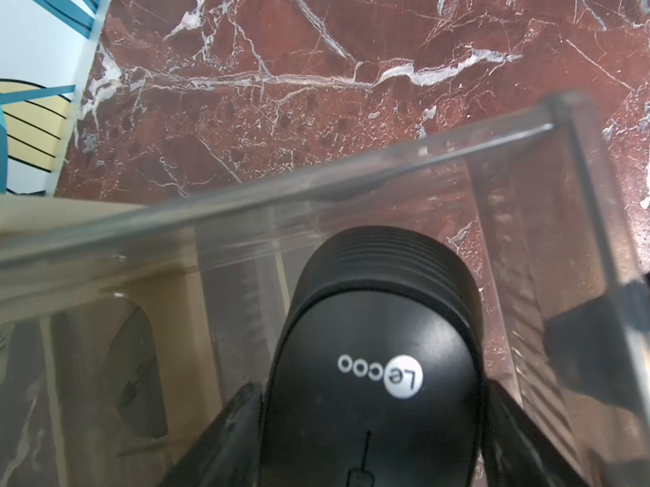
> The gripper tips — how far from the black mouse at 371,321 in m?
0.026 metres in a straight line.
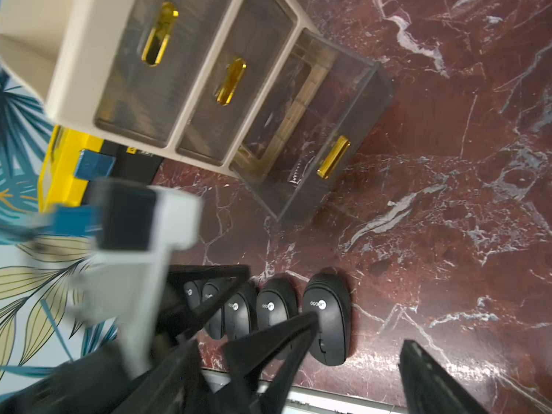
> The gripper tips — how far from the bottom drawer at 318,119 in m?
0.319 metres in a straight line.
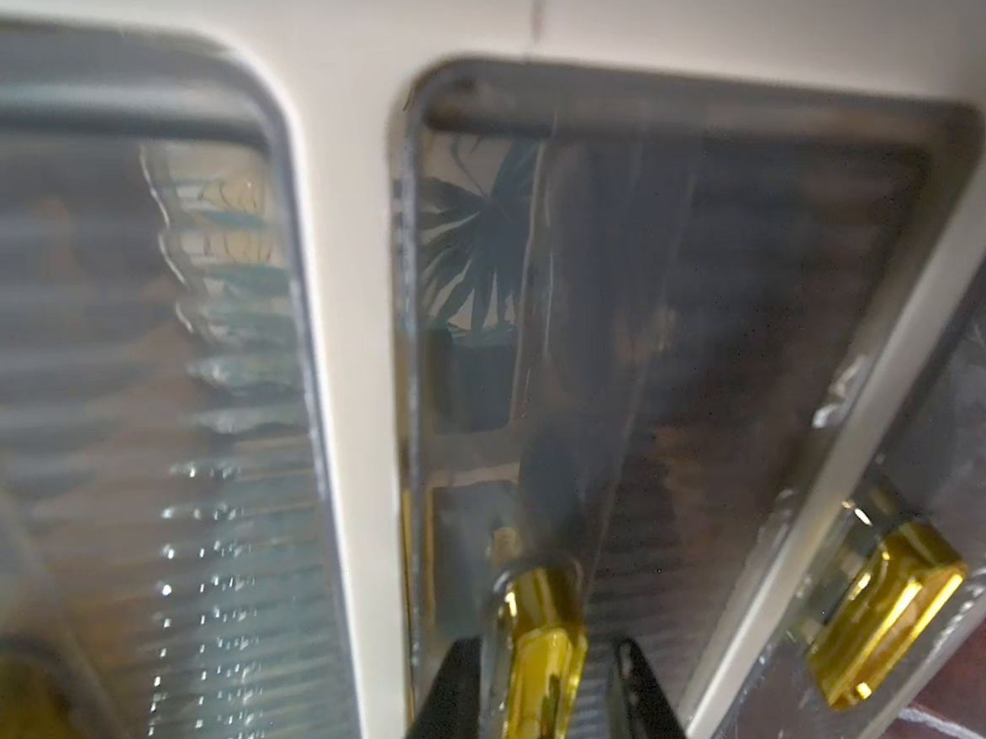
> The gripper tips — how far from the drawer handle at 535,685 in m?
0.008 metres in a straight line.
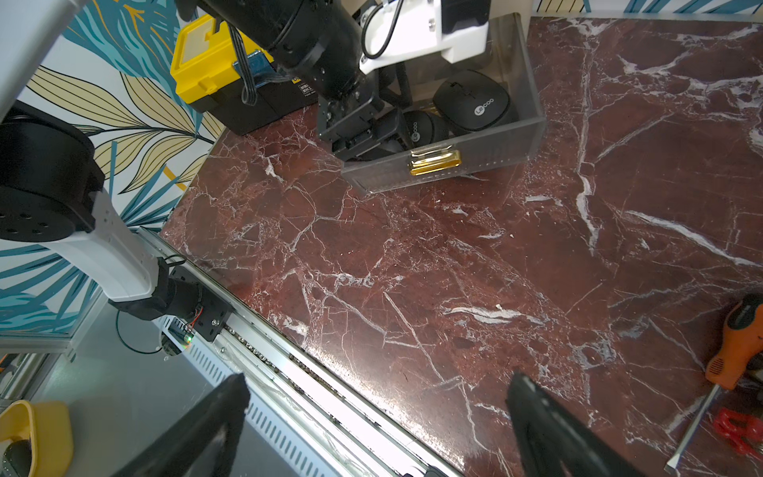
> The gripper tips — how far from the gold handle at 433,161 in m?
0.209 metres in a straight line.
